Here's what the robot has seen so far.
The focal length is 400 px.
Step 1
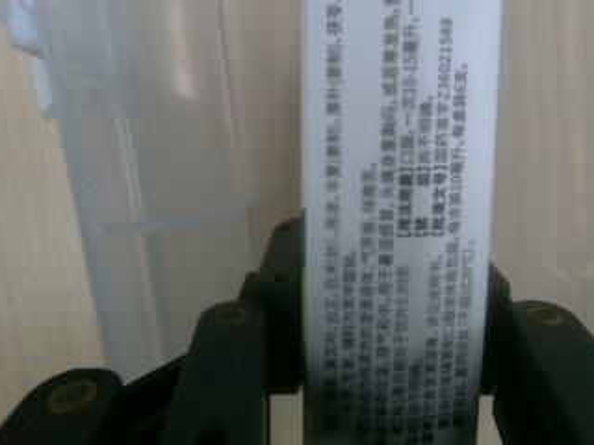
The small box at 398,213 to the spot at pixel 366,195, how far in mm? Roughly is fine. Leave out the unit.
6

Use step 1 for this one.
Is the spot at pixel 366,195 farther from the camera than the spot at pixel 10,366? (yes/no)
No.

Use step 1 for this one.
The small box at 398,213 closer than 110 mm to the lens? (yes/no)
Yes.

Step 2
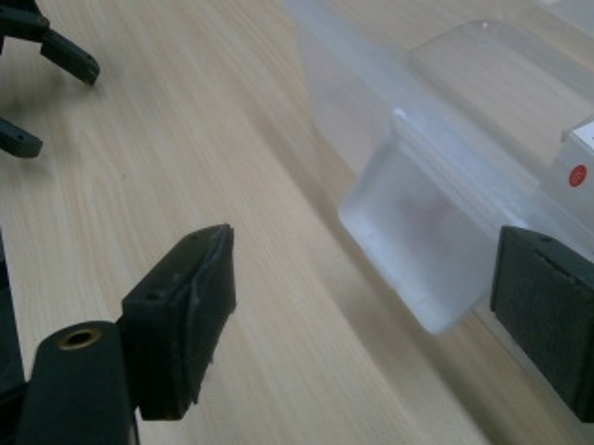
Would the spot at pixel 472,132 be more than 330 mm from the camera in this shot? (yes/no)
No.

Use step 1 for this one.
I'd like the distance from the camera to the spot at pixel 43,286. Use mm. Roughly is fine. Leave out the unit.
184

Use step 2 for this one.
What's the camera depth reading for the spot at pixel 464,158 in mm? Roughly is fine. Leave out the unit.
126

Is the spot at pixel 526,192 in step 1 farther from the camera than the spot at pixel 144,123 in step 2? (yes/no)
No.

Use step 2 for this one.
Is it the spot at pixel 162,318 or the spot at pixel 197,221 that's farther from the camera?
spot at pixel 197,221

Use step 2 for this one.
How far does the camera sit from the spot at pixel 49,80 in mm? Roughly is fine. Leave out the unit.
354

